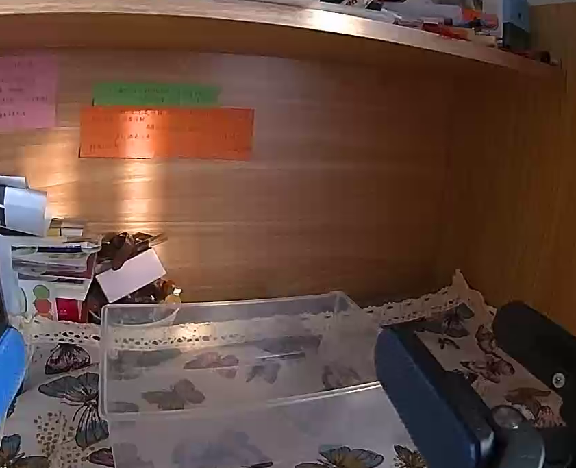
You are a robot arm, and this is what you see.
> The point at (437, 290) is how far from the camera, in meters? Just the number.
0.593
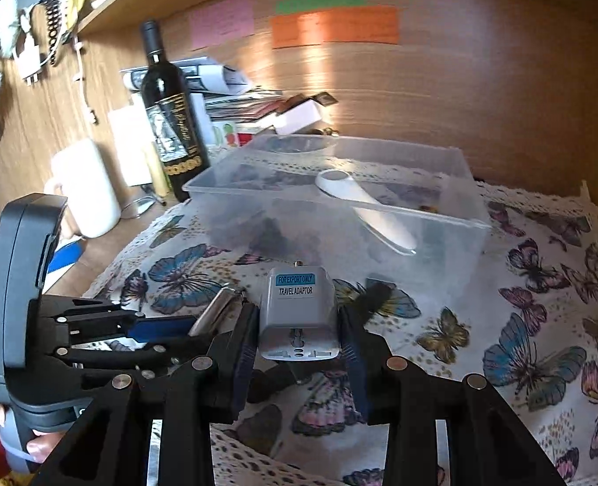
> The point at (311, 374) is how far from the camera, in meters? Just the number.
0.160
